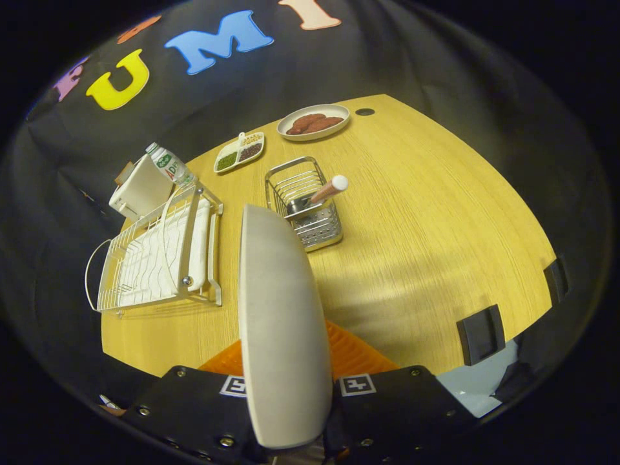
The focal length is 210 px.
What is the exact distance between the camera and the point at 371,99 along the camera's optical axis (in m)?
0.531

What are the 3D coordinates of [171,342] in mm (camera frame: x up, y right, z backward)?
(-234, -258, -280)

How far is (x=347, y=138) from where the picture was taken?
431 mm

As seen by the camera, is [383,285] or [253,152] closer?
[383,285]

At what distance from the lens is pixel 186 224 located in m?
0.288

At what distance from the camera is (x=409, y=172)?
1.047ft

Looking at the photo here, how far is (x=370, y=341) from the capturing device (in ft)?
0.671

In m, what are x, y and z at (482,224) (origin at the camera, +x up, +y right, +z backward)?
(0.016, 0.243, -0.224)

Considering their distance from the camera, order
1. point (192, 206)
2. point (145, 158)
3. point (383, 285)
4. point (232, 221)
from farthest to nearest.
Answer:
1. point (145, 158)
2. point (232, 221)
3. point (192, 206)
4. point (383, 285)

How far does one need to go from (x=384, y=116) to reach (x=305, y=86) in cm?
38.8

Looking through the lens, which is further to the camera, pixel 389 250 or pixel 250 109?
pixel 250 109

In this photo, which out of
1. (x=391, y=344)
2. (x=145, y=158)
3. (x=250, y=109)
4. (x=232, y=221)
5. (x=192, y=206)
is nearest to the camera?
(x=391, y=344)

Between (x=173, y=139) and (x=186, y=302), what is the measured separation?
0.720 meters

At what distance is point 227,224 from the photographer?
394mm

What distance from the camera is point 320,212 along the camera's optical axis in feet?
1.002

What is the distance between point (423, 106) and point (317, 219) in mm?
842

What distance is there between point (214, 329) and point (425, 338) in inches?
11.79

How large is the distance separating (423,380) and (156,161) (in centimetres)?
62.7

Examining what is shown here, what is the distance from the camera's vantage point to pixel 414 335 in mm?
190

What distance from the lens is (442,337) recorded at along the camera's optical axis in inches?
6.86

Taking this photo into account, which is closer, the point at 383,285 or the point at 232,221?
the point at 383,285

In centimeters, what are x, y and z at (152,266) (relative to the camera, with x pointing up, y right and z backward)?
(-8.8, -37.1, -39.1)

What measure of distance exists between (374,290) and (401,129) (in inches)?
15.79
